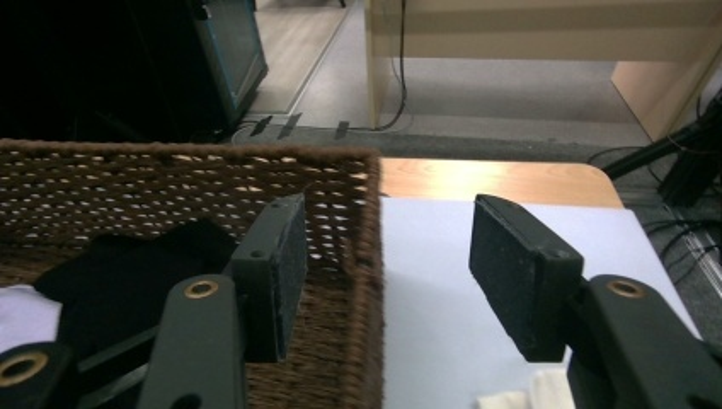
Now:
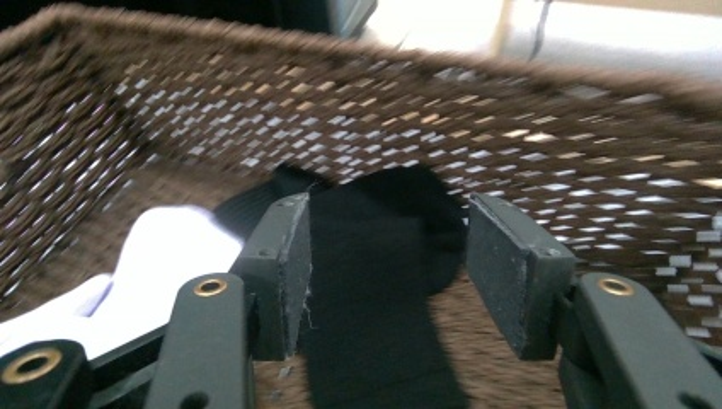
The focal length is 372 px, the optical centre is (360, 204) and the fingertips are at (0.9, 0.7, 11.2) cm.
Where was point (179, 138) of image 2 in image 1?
[12, 228]
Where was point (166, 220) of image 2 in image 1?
out of view
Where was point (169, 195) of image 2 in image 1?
[3, 278]
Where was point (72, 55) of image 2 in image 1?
out of view
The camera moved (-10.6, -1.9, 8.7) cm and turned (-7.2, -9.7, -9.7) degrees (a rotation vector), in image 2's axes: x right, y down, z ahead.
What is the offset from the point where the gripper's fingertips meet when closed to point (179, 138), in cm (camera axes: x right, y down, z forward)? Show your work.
Match in image 1: (12, 228)
Lens distortion: small
With the camera's turn undone = (12, 228) rotated by (7.2, 9.7, 9.7) degrees = (117, 134)
Shift in x = 117 − 179 = -62 px
Pixels from centre = 117 − 360 = -243 px
Depth = (focal length × move right − pixels from centre × move ahead) / shift = (372 × (-10.6) − (-243) × 8.7) / (-62) = (-3943.2 − (-2114.1)) / (-62) = -1829.1 / (-62) = 29.5 cm
Right of the camera = (x − centre x) × depth / focal length = (179 − 360) × 29.5 / 372 = -14.4 cm
Down from the camera = (y − centre y) × depth / focal length = (138 − 204) × 29.5 / 372 = -5.2 cm
From the fingertips = (right, down, depth) − fingertips = (-14.4, -5.2, 29.5) − (0.9, 0.7, 11.2) = (-15.3, -5.9, 18.3) cm
Between the fingers? no
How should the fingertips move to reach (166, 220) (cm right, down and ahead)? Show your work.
Match in image 1: out of view, so can't triangulate
Estimated depth ≈ 23.7 cm
Right of the camera ≈ -12.5 cm
Down from the camera ≈ 1.1 cm
From the fingertips = (right, down, depth) − fingertips = (-12.5, 1.1, 23.7) − (0.9, 0.7, 11.2) = (-13.4, 0.4, 12.5) cm
Between the fingers? no
